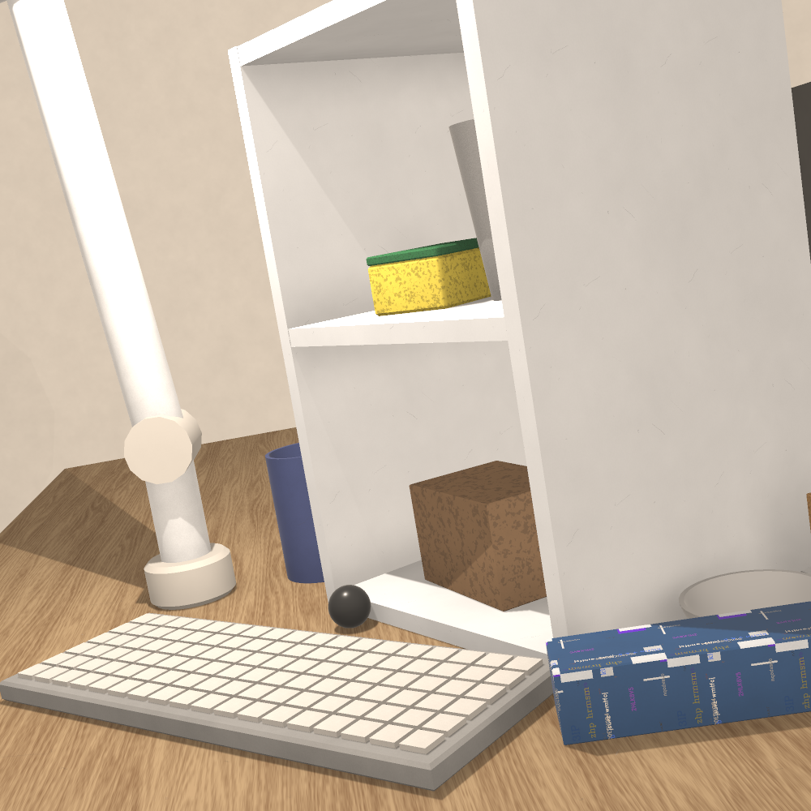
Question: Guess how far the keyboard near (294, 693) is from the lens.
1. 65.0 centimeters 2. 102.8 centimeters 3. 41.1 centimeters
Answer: 1. 65.0 centimeters

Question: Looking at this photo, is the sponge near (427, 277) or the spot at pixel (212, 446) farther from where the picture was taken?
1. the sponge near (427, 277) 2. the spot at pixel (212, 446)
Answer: 2. the spot at pixel (212, 446)

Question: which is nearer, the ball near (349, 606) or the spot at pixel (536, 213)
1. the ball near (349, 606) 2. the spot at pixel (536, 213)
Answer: 2. the spot at pixel (536, 213)

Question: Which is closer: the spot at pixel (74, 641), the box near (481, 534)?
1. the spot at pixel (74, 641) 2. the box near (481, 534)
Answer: 2. the box near (481, 534)

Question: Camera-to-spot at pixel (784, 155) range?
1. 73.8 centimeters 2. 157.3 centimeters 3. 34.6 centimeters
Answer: 1. 73.8 centimeters

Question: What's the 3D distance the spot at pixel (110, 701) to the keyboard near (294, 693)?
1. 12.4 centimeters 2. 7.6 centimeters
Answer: 1. 12.4 centimeters

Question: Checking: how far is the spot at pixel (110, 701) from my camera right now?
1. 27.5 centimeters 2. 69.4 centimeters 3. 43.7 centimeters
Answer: 2. 69.4 centimeters

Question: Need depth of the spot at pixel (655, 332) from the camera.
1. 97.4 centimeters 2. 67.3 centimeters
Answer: 2. 67.3 centimeters

